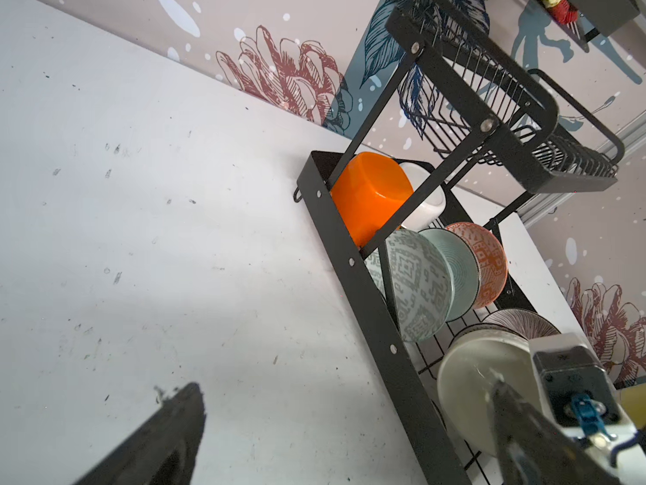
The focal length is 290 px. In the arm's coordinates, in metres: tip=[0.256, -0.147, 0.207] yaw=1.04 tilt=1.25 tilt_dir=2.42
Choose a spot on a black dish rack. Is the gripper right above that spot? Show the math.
Black dish rack: at (498, 126)
Where the gripper would land: (213, 466)
Error right in the image ≈ 0.094 m
Error up in the image ≈ 0.152 m
Image right, in the arm's axes = (cos(yaw), sin(yaw)) = (cos(1.04), sin(1.04)) = (0.506, 0.862)
Image up, in the arm's axes = (-sin(yaw), cos(yaw)) = (-0.862, 0.506)
Move = error right × image right + error up × image up = 0.094 × (0.506, 0.862) + 0.152 × (-0.862, 0.506) = (-0.083, 0.158) m
Target = tip + move = (0.256, -0.147) + (-0.083, 0.158) = (0.173, 0.011) m
Distance to move = √((-0.083)² + 0.158²) = 0.178 m
Lined up (within 0.02 m)? 0.178 ≥ 0.02, so no
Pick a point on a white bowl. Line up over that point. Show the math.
White bowl: at (487, 355)
Where the gripper would land: (213, 466)
Error right in the image ≈ 0.222 m
Error up in the image ≈ 0.080 m
Image right, in the arm's axes = (cos(yaw), sin(yaw)) = (cos(1.04), sin(1.04)) = (0.506, 0.862)
Image up, in the arm's axes = (-sin(yaw), cos(yaw)) = (-0.862, 0.506)
Move = error right × image right + error up × image up = 0.222 × (0.506, 0.862) + 0.080 × (-0.862, 0.506) = (0.043, 0.232) m
Target = tip + move = (0.256, -0.147) + (0.043, 0.232) = (0.299, 0.085) m
Distance to move = √(0.043² + 0.232²) = 0.236 m
Lined up before the move (within 0.02 m)? 0.236 ≥ 0.02, so no
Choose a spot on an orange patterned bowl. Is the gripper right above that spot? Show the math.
Orange patterned bowl: at (487, 248)
Where the gripper would land: (213, 466)
Error right in the image ≈ 0.260 m
Error up in the image ≈ 0.208 m
Image right, in the arm's axes = (cos(yaw), sin(yaw)) = (cos(1.04), sin(1.04)) = (0.506, 0.862)
Image up, in the arm's axes = (-sin(yaw), cos(yaw)) = (-0.862, 0.506)
Move = error right × image right + error up × image up = 0.260 × (0.506, 0.862) + 0.208 × (-0.862, 0.506) = (-0.048, 0.329) m
Target = tip + move = (0.256, -0.147) + (-0.048, 0.329) = (0.208, 0.182) m
Distance to move = √((-0.048)² + 0.329²) = 0.332 m
Lined up (within 0.02 m)? 0.332 ≥ 0.02, so no
